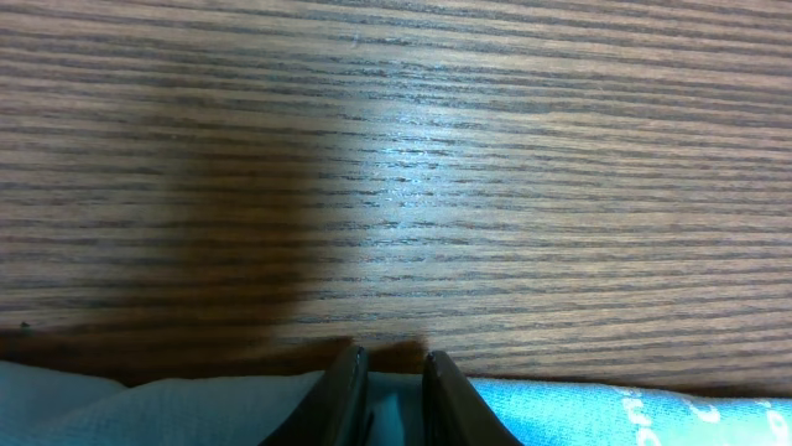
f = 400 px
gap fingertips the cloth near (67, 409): 6.8 cm
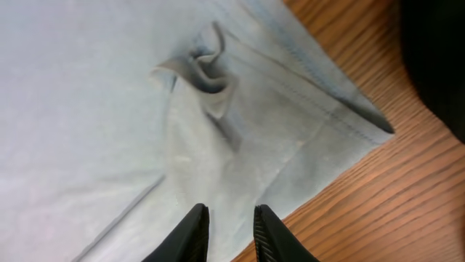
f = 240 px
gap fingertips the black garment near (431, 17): 13.8 cm
